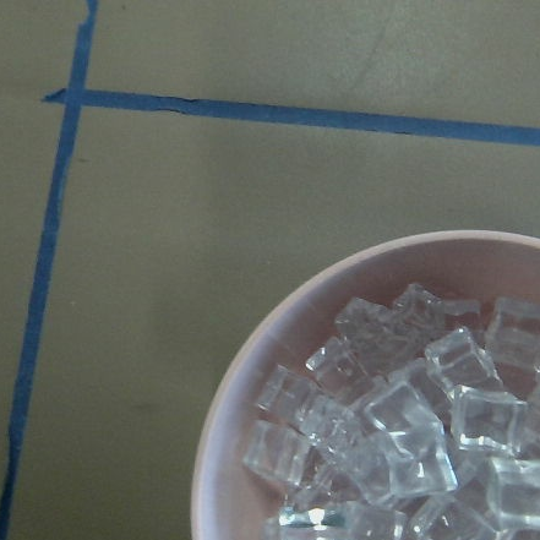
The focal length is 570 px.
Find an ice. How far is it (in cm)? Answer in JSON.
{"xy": [519, 321], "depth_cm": 25.3}
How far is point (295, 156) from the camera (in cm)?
32.4
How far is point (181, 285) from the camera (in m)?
0.319
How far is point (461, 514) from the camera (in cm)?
23.3
